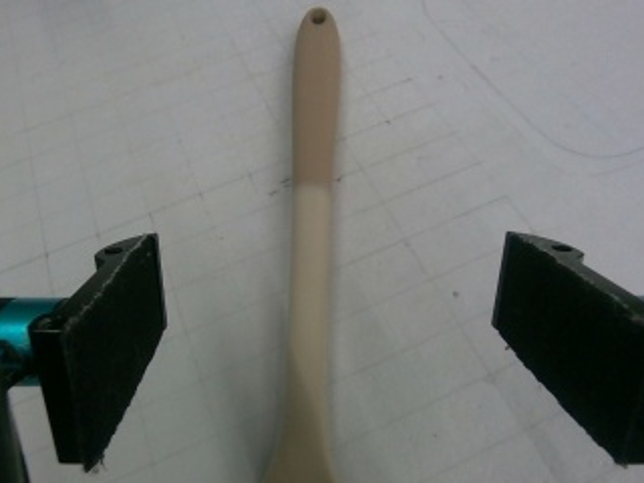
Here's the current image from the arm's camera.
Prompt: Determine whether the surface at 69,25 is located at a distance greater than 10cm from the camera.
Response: Yes.

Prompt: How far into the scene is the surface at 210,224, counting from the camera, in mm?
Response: Estimated at 185mm.

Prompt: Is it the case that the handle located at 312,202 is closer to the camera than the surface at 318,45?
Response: Yes.

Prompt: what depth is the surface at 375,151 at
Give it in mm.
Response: The depth is 201mm.

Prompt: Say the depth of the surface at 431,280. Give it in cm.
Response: About 17.2cm.

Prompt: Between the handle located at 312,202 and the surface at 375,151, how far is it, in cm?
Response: About 4.0cm apart.

